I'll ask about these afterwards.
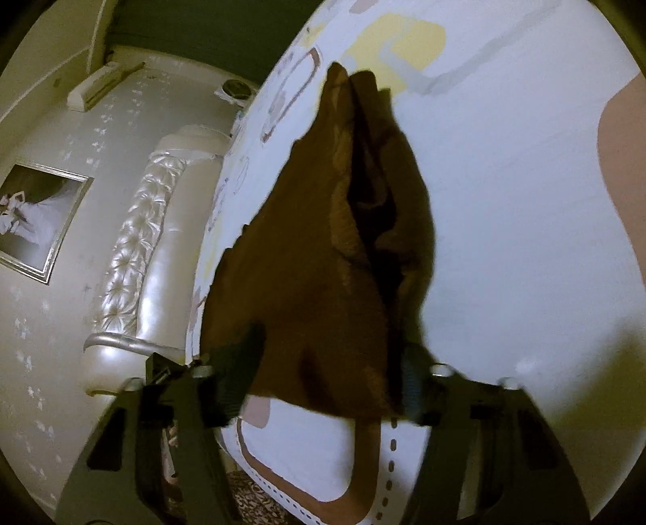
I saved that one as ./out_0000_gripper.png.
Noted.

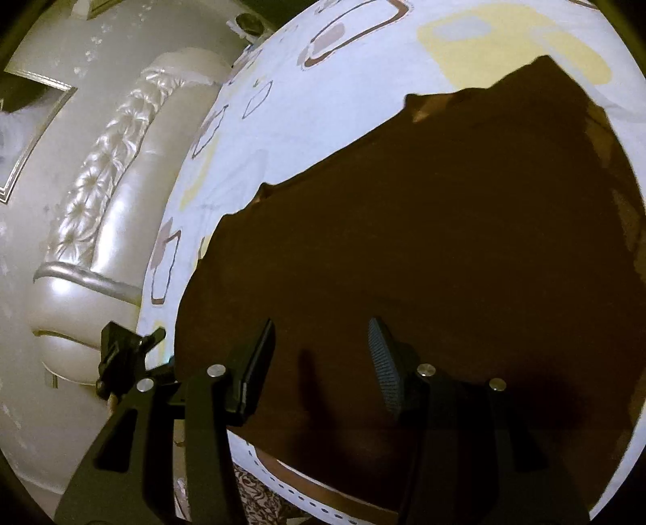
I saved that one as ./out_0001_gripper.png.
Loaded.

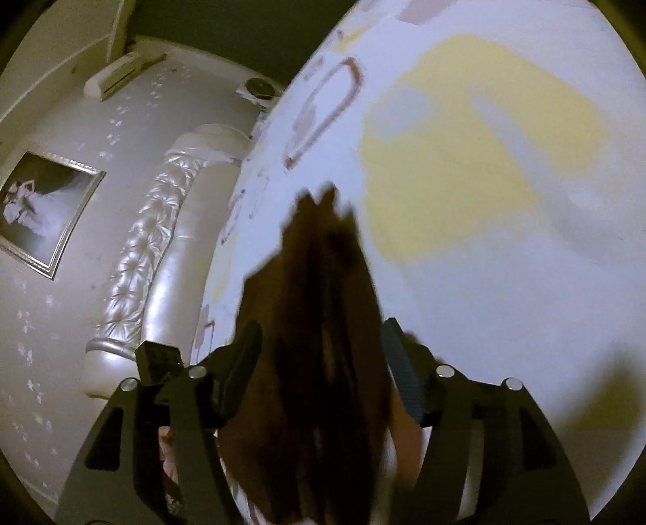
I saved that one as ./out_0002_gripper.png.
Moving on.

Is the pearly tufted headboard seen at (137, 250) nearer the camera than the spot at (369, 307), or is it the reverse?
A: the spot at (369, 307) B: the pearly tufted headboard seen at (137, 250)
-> A
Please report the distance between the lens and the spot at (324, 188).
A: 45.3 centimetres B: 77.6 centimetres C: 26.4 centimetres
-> C
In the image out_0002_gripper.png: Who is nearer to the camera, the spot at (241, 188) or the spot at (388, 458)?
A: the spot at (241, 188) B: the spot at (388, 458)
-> B
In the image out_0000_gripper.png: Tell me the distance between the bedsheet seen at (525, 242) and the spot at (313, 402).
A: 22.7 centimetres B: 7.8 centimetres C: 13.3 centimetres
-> C
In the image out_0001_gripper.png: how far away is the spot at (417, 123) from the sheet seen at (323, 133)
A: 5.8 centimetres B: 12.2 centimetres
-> B
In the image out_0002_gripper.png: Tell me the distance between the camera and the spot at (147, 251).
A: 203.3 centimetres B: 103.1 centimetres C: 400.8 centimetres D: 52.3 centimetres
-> B
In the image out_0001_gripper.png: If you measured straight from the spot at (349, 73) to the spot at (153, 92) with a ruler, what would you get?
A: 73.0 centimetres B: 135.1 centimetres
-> B
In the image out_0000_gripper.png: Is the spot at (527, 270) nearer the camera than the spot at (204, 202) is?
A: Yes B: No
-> A
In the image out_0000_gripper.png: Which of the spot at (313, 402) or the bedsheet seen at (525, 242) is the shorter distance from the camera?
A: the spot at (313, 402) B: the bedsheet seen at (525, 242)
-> B
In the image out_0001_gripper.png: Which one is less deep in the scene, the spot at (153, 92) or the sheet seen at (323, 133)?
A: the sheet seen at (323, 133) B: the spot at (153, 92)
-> A
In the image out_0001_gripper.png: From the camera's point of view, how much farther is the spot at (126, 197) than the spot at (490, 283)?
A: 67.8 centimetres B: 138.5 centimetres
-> A
